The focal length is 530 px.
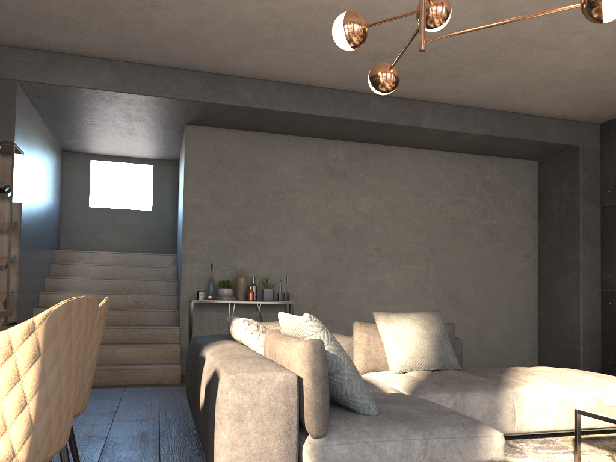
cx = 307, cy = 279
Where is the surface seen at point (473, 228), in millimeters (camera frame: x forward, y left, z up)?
(6814, -2126, 652)

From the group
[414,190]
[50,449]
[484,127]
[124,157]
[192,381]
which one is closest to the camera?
[50,449]

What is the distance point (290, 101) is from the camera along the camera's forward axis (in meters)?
5.43

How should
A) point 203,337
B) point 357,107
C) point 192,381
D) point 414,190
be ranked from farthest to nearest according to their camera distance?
point 414,190, point 357,107, point 203,337, point 192,381

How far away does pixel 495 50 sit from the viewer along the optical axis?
4669 millimetres

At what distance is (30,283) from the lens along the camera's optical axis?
5.46 meters

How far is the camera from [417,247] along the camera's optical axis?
6.59 metres

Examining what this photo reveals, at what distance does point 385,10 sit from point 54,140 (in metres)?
4.42

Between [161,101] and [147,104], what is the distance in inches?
7.5

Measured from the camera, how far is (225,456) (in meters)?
1.82

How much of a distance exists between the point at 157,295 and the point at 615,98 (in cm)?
551

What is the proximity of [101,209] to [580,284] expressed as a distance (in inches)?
243

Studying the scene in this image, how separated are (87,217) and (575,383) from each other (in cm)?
618

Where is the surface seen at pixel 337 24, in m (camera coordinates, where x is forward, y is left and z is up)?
(2.75, -0.15, 1.32)

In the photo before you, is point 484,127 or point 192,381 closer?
point 192,381

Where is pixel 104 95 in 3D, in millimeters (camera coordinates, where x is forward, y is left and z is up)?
(5083, 1943, 1758)

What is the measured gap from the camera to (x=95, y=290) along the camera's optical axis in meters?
6.32

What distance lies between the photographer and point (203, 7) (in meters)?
4.06

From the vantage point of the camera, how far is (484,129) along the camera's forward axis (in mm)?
6048

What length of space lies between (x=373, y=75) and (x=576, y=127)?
4360 mm

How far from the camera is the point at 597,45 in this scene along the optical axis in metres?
4.54

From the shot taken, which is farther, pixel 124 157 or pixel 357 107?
pixel 124 157
